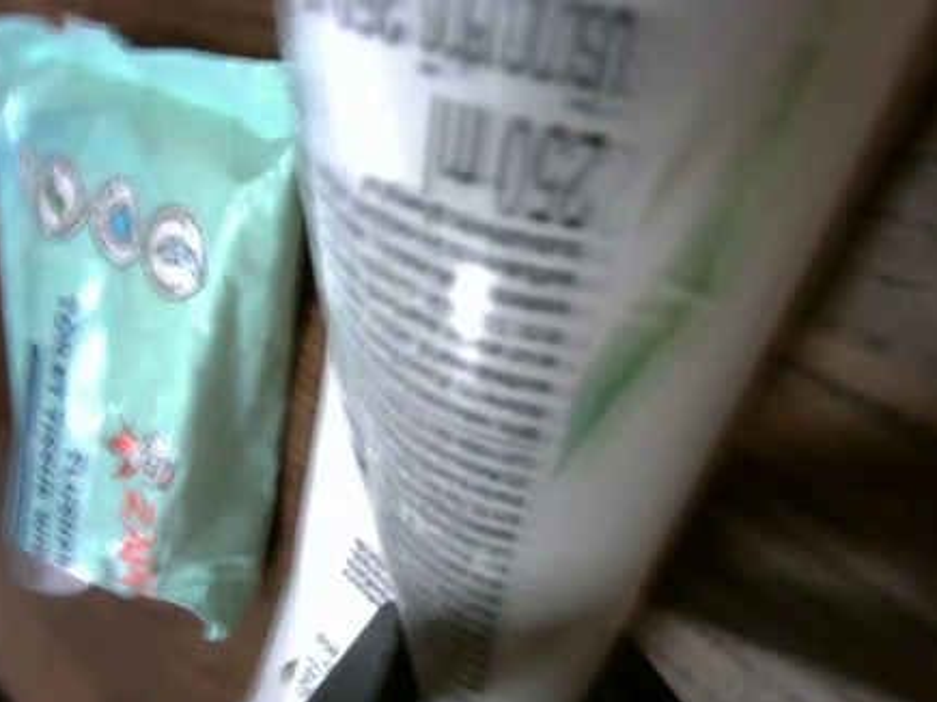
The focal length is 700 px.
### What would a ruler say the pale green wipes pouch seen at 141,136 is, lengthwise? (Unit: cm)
10.4

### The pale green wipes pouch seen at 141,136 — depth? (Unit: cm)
11.1

